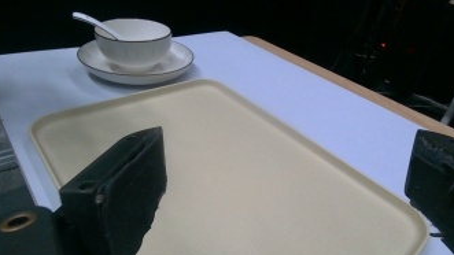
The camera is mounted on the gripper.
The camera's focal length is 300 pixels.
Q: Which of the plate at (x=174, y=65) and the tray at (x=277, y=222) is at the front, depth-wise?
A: The tray is closest.
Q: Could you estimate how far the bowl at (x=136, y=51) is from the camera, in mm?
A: The bowl at (x=136, y=51) sits about 441 millimeters away.
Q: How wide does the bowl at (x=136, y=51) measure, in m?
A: 0.105 meters, roughly.
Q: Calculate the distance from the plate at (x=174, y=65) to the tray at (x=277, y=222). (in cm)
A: Around 34.6 centimeters.
